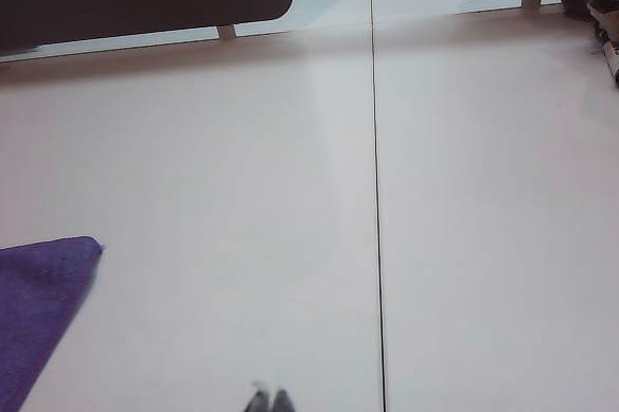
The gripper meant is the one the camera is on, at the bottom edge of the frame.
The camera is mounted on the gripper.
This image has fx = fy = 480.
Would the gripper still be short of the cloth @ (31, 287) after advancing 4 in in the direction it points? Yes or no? yes
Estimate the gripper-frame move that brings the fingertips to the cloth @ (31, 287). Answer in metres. It's 0.18 m left, 0.12 m down and 0.17 m forward.
